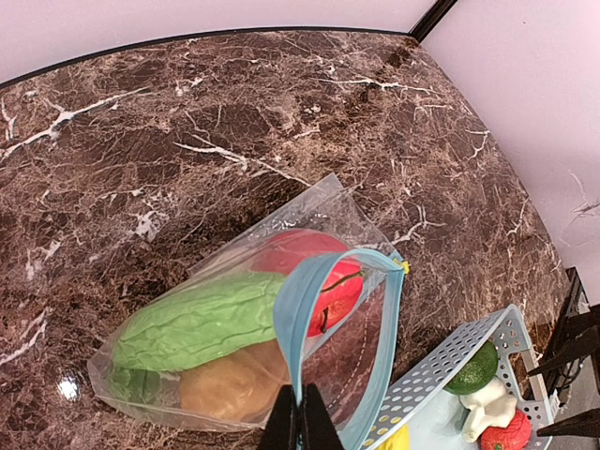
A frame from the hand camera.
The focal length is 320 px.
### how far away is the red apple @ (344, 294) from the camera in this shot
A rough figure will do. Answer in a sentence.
It's about 22 centimeters away.

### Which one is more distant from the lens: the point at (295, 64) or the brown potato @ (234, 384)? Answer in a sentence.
I'd go with the point at (295, 64).

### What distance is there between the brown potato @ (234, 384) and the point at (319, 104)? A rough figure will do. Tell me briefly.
About 36 centimeters.

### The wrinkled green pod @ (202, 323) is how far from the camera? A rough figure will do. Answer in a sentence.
It's 15 centimeters away.

